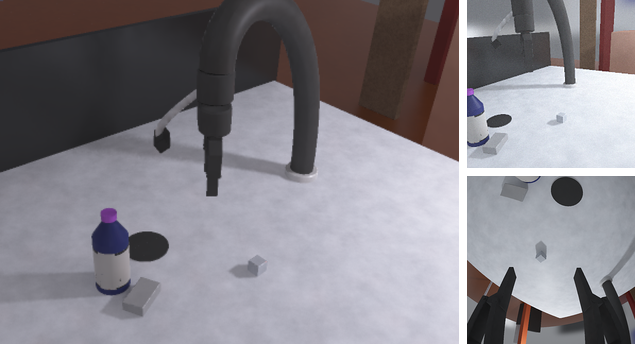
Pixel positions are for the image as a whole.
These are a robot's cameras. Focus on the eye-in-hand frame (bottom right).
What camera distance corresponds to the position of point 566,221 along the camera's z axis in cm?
27.1

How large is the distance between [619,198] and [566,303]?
0.721 meters

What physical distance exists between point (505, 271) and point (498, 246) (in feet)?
0.464

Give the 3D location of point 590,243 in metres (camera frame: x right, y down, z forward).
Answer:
(0.157, -0.065, 0.318)

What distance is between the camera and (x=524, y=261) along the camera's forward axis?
0.368 meters

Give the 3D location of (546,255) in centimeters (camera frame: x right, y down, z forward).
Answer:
(-1.8, -1.6, 35.3)

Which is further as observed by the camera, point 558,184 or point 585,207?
point 585,207

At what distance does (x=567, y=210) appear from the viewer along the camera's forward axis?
0.248 metres

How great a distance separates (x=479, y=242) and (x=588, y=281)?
0.598m

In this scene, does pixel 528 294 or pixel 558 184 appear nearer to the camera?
pixel 558 184

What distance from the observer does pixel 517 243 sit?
1.038ft

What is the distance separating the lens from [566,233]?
296 mm

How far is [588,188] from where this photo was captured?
7.75 inches

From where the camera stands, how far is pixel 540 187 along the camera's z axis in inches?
7.92

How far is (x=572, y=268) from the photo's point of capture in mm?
397

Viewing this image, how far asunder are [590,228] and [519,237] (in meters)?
0.261

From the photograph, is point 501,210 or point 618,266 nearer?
point 501,210

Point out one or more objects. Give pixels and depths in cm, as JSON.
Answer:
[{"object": "coaster", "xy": [566, 191], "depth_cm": 20.7}, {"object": "block", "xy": [541, 256], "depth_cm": 32.0}]
